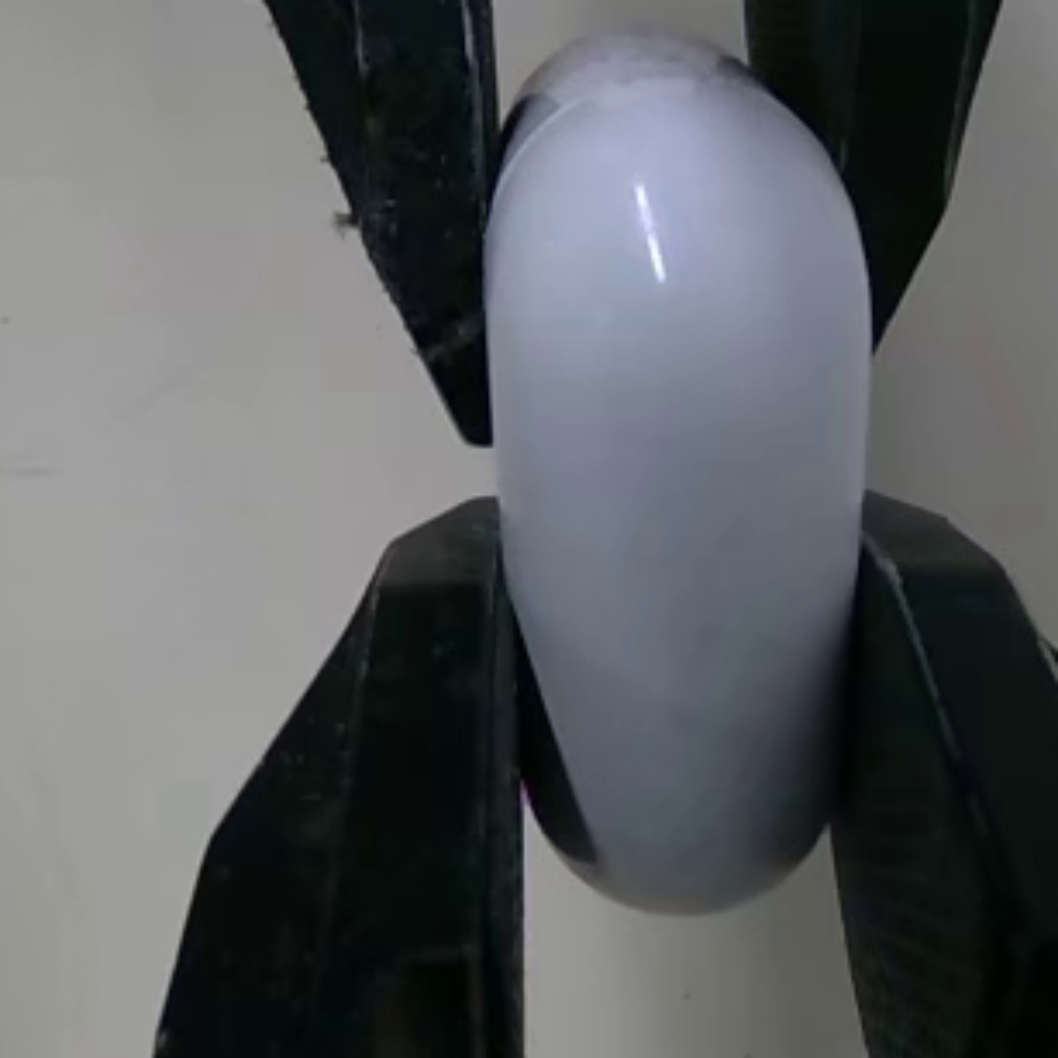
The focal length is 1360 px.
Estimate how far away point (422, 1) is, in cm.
7.7
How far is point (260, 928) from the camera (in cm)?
6.2
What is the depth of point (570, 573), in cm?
7.2
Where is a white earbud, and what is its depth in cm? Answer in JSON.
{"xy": [673, 246], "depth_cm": 6.7}
